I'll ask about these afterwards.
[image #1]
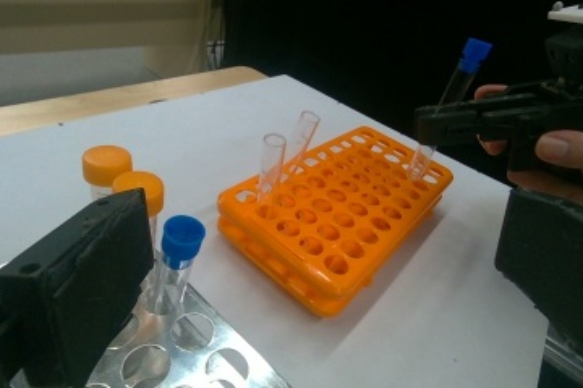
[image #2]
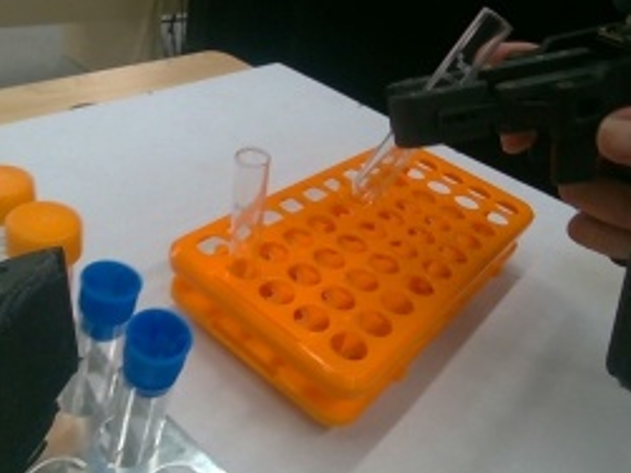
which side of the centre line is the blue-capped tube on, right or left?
Left.

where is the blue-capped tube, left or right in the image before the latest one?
Right.

